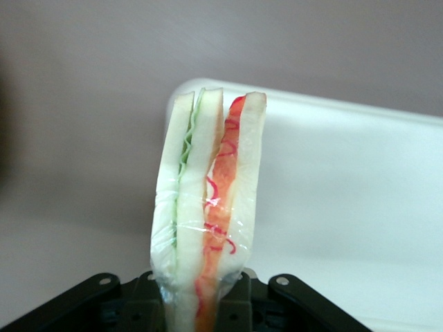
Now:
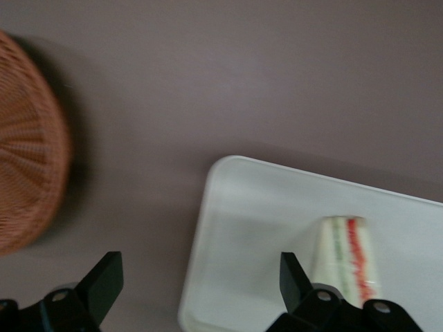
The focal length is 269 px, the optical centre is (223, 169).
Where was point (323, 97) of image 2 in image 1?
out of view
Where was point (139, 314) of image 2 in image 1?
hidden
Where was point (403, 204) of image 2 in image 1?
[414, 130]
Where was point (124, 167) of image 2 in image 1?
[54, 113]
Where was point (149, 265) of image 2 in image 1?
[109, 237]
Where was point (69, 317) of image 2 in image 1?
on the gripper
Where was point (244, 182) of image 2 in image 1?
hidden
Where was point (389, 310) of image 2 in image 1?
on the gripper
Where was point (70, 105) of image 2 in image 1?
out of view
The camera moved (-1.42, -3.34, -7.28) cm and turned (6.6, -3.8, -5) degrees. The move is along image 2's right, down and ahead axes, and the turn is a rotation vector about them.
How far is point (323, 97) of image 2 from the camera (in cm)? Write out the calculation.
In image 1: out of view, so can't triangulate
Depth by eye ≈ 30.6 cm
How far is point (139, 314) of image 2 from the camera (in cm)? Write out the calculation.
In image 1: hidden, so can't triangulate
Depth by eye ≈ 38.7 cm
